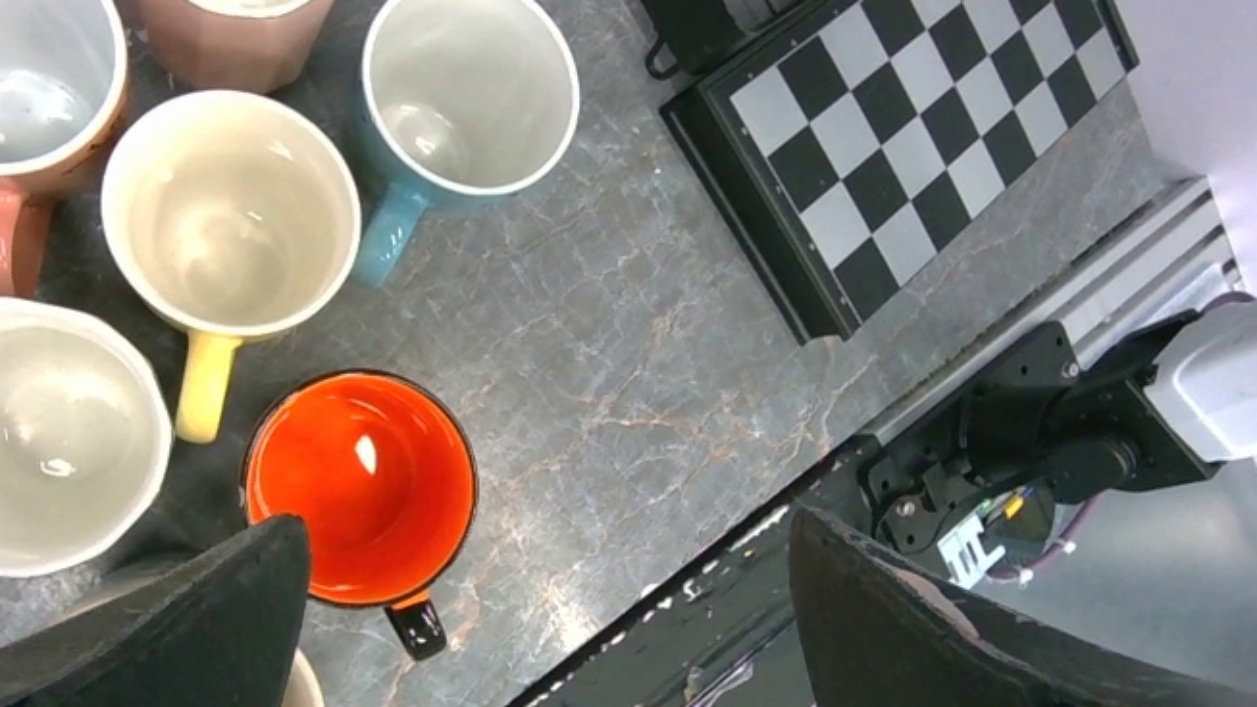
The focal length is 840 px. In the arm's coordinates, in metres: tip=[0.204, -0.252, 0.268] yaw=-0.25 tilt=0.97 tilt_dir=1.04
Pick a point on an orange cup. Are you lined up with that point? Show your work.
Orange cup: pixel (359, 455)
Going straight down, the gripper lands at: (349, 482)
Error right in the picture ≈ 0.003 m
Error up in the picture ≈ 0.011 m
Picture right, in the arm's axes = (cos(yaw), sin(yaw)) = (cos(-0.25), sin(-0.25)) = (0.969, -0.247)
Picture up, in the arm's axes = (-sin(yaw), cos(yaw)) = (0.247, 0.969)
Move = error right × picture right + error up × picture up = 0.003 × (0.969, -0.247) + 0.011 × (0.247, 0.969) = (0.006, 0.010) m
Target = tip + move = (0.204, -0.252) + (0.006, 0.010) = (0.210, -0.242) m
Length of the move = √(0.006² + 0.010²) = 0.012 m
Lined up (within 0.02 m)? 0.012 < 0.02, so yes
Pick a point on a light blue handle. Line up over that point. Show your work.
Light blue handle: pixel (391, 224)
Going straight down, the gripper lands at: (349, 482)
Error right in the picture ≈ 0.005 m
Error up in the picture ≈ 0.097 m
Picture right, in the arm's axes = (cos(yaw), sin(yaw)) = (cos(-0.25), sin(-0.25)) = (0.969, -0.247)
Picture up, in the arm's axes = (-sin(yaw), cos(yaw)) = (0.247, 0.969)
Move = error right × picture right + error up × picture up = 0.005 × (0.969, -0.247) + 0.097 × (0.247, 0.969) = (0.029, 0.093) m
Target = tip + move = (0.204, -0.252) + (0.029, 0.093) = (0.233, -0.159) m
Length of the move = √(0.029² + 0.093²) = 0.097 m
Lined up already (within 0.02 m)? 0.097 ≥ 0.02, so no
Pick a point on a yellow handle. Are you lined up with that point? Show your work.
Yellow handle: pixel (210, 349)
Going straight down, the gripper lands at: (349, 482)
Error right in the picture ≈ -0.057 m
Error up in the picture ≈ 0.047 m
Picture right, in the arm's axes = (cos(yaw), sin(yaw)) = (cos(-0.25), sin(-0.25)) = (0.969, -0.247)
Picture up, in the arm's axes = (-sin(yaw), cos(yaw)) = (0.247, 0.969)
Move = error right × picture right + error up × picture up = -0.057 × (0.969, -0.247) + 0.047 × (0.247, 0.969) = (-0.044, 0.060) m
Target = tip + move = (0.204, -0.252) + (-0.044, 0.060) = (0.160, -0.192) m
Length of the move = √((-0.044)² + 0.060²) = 0.074 m
Lined up (within 0.02 m)? 0.074 ≥ 0.02, so no
